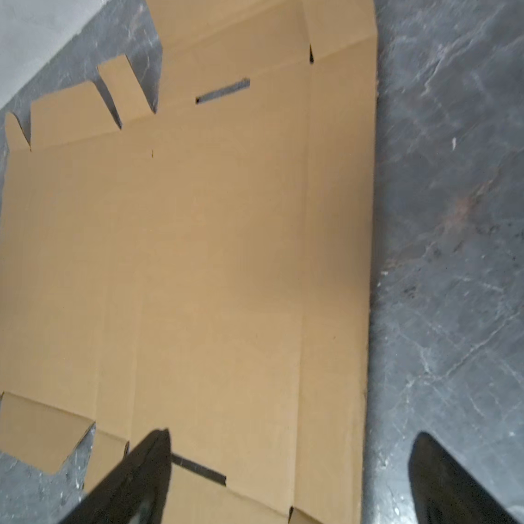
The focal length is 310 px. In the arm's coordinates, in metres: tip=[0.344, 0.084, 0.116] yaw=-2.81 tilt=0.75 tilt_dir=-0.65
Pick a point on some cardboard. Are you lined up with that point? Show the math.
Cardboard: pixel (181, 285)
Where the gripper would land if it went straight down: (366, 380)
Error right in the picture ≈ -0.152 m
Error up in the picture ≈ 0.060 m
Picture right, in the arm's axes = (cos(yaw), sin(yaw)) = (cos(-2.81), sin(-2.81)) = (-0.946, -0.326)
Picture up, in the arm's axes = (-sin(yaw), cos(yaw)) = (0.326, -0.946)
Move = error right × picture right + error up × picture up = -0.152 × (-0.946, -0.326) + 0.060 × (0.326, -0.946) = (0.163, -0.007) m
New position = tip + move = (0.344, 0.084) + (0.163, -0.007) = (0.507, 0.077) m
Length of the move = √(0.163² + (-0.007)²) = 0.163 m
Lined up (within 0.02 m)? 0.163 ≥ 0.02, so no
